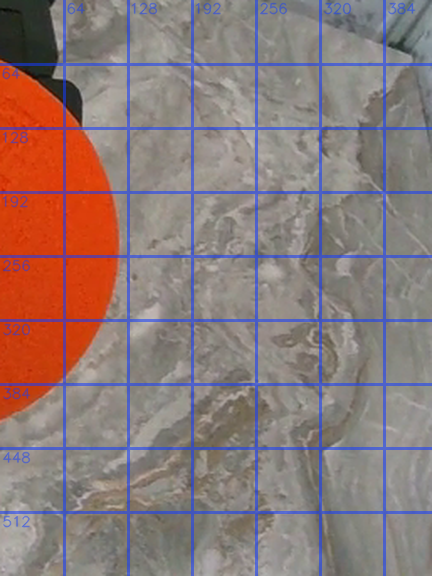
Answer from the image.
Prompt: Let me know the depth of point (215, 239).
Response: 49.5 cm

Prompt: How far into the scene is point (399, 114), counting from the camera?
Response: 66.9 cm

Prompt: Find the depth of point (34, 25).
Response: 14.6 cm

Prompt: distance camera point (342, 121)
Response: 63.1 cm

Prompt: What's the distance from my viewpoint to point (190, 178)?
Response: 51.8 cm

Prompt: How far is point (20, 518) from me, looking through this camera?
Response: 34.5 cm

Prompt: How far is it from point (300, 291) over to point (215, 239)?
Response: 7.3 cm

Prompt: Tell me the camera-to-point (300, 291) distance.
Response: 49.6 cm

